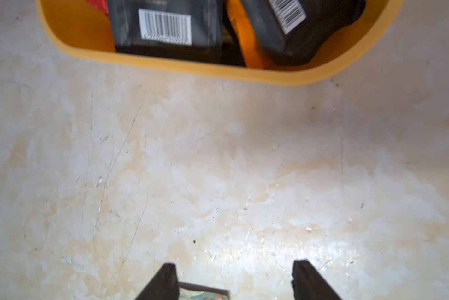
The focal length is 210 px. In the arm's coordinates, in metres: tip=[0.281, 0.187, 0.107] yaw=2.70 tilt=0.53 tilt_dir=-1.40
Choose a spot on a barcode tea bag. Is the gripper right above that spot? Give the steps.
Barcode tea bag: pixel (165, 7)
Where the gripper would land: (269, 216)
Error right in the image ~ -0.059 m
Error up in the image ~ 0.139 m
Image right, in the arm's axes = (cos(yaw), sin(yaw)) = (cos(2.70), sin(2.70)) = (-0.904, 0.427)
Image up, in the arm's axes = (-sin(yaw), cos(yaw)) = (-0.427, -0.904)
Move = error right * image right + error up * image up = -0.059 * (-0.904, 0.427) + 0.139 * (-0.427, -0.904) = (-0.006, -0.151) m
New position = tip + move = (0.281, 0.187) + (-0.006, -0.151) = (0.275, 0.036) m
Distance to move = sqrt((-0.006)**2 + (-0.151)**2) = 0.151 m
Lined up (within 0.02 m)? 0.151 >= 0.02, so no
